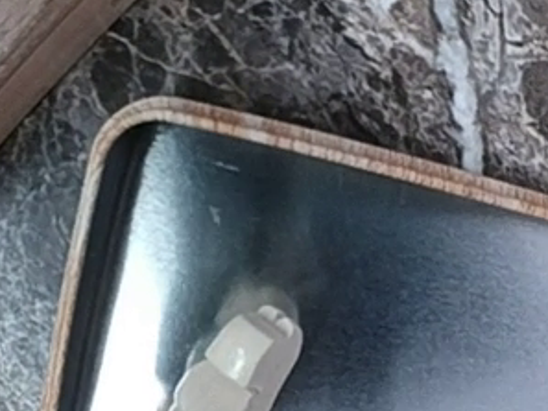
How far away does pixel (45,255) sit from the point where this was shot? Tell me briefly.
Estimated at 11.9 cm.
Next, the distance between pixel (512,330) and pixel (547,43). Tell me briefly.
Straight line: 5.8 cm.
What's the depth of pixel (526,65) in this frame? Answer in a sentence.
That's 11.7 cm.
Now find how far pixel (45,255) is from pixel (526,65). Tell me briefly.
Approximately 10.3 cm.
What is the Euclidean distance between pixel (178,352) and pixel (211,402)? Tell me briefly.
Best guess: 1.6 cm.
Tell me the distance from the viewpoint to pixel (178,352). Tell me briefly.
12.1 cm from the camera.
